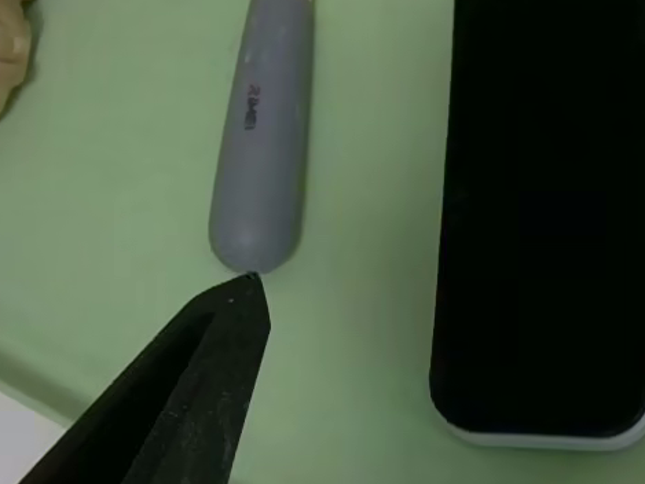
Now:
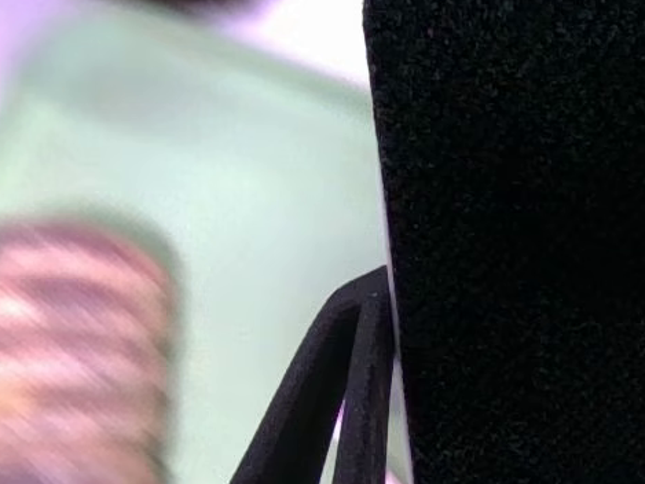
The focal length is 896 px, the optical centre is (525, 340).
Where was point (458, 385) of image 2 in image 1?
moved
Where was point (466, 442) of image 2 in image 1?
moved
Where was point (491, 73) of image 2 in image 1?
moved
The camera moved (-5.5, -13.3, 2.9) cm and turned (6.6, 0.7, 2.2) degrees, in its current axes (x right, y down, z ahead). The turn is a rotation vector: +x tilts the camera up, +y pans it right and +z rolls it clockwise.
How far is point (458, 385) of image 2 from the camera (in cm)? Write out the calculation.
Match in image 1: it moved, so can't triangulate
Estimated depth ~ 11.1 cm
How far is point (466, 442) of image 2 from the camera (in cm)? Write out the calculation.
Match in image 1: it moved, so can't triangulate
Estimated depth ~ 11.5 cm
